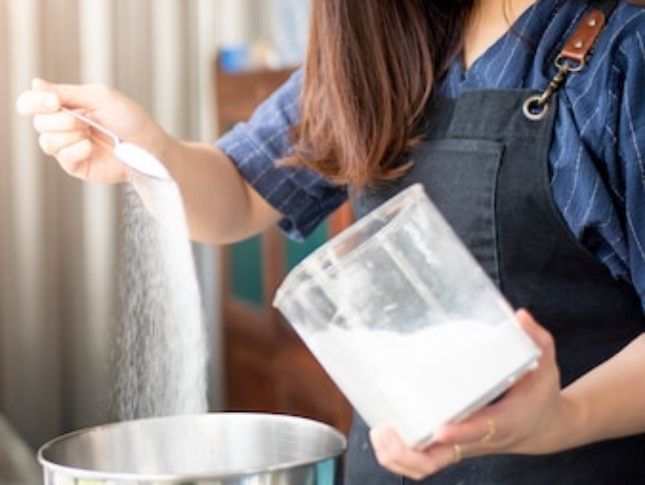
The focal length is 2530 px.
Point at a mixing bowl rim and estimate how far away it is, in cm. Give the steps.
Location: (193, 476)
Edges: (37, 457), (346, 442)
Span in pixels = √((346 - 37)² + (457 - 442)²) = 309 px
Actual span ≈ 25.5 cm
Distance = focal length · actual span / span in pixels = 2530 · 25.5 / 309 = 208.8 cm
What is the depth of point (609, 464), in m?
2.385
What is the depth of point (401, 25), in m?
2.518
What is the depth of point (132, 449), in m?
2.249
